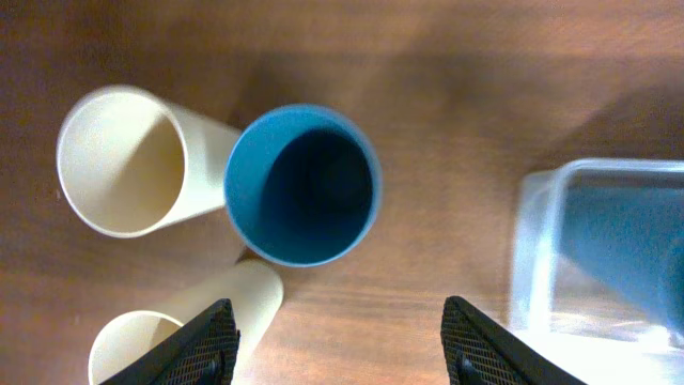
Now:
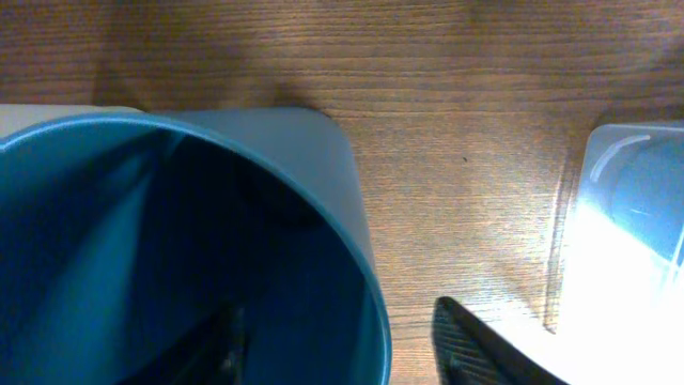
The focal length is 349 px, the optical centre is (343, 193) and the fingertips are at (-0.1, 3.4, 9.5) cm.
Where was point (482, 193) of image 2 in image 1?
[455, 212]
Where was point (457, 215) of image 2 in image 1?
[439, 227]
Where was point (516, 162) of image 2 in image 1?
[479, 193]
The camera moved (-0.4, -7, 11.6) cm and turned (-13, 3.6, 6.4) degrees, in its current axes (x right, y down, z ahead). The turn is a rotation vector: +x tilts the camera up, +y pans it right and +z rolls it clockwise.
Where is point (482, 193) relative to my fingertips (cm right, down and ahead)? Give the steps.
Match in image 1: (455, 212)
Lens distortion: small
Corrected for the turn = (455, 212) rotated by (13, -3.6, -6.4) degrees = (430, 121)
Parallax in y = 121 - 193 = -72 px
Pixels from centre = 121 - 193 = -72 px
Depth = (focal length * move down - pixels from centre * move ahead) / parallax = (349 * (-7) - (-72) * 11.6) / (-72) = (-2443 - (-835.2)) / (-72) = -1607.8 / (-72) = 22.3 cm
Right of the camera = (x - centre x) * depth / focal length = (482 - 343) * 22.3 / 349 = 8.9 cm
Down from the camera = (y - centre y) * depth / focal length = (193 - 193) * 22.3 / 349 = 0.0 cm
Offset = (right, down, depth) - fingertips = (8.9, 0.0, 22.3) - (-0.1, 3.4, 9.5) = (9.0, -3.4, 12.8) cm
Between the fingers? no
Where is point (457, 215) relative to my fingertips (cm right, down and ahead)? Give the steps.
Match in image 1: (439, 227)
Lens distortion: small
Corrected for the turn = (439, 227) rotated by (13, -3.6, -6.4) degrees = (415, 138)
Parallax in y = 138 - 215 = -77 px
Pixels from centre = 138 - 193 = -55 px
Depth = (focal length * move down - pixels from centre * move ahead) / parallax = (349 * (-7) - (-55) * 11.6) / (-77) = (-2443 - (-638)) / (-77) = -1805 / (-77) = 23.4 cm
Right of the camera = (x - centre x) * depth / focal length = (457 - 343) * 23.4 / 349 = 7.6 cm
Down from the camera = (y - centre y) * depth / focal length = (215 - 193) * 23.4 / 349 = 1.5 cm
Offset = (right, down, depth) - fingertips = (7.6, 1.5, 23.4) - (-0.1, 3.4, 9.5) = (7.7, -1.9, 13.9) cm
Between the fingers? no
